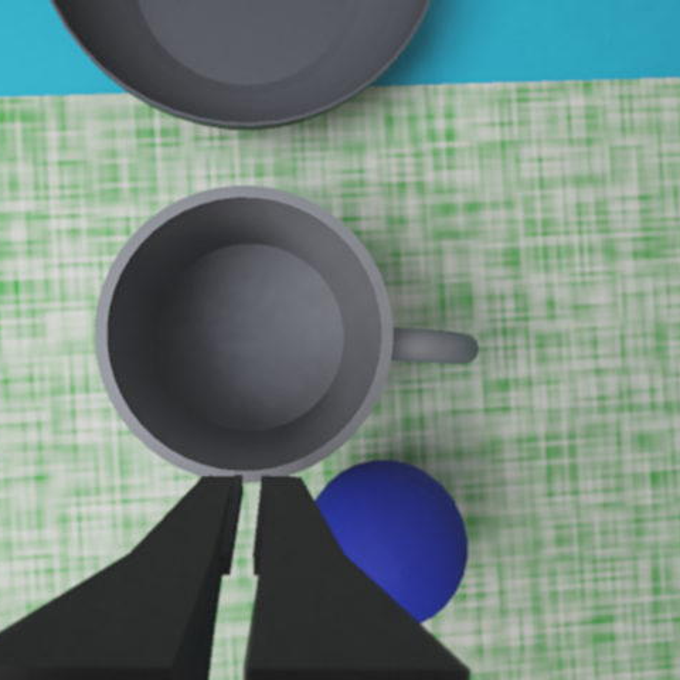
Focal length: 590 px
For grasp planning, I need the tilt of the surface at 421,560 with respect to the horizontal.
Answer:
12°
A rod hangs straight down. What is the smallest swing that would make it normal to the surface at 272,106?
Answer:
38°
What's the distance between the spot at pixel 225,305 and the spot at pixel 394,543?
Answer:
108 mm
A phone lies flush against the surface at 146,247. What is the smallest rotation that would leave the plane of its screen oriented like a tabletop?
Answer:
89°
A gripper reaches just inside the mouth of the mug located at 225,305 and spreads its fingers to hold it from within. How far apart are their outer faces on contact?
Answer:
74 mm
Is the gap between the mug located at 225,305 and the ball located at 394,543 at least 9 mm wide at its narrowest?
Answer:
Yep
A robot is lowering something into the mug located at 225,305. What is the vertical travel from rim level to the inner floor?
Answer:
73 mm
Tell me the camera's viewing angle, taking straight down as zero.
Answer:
8°
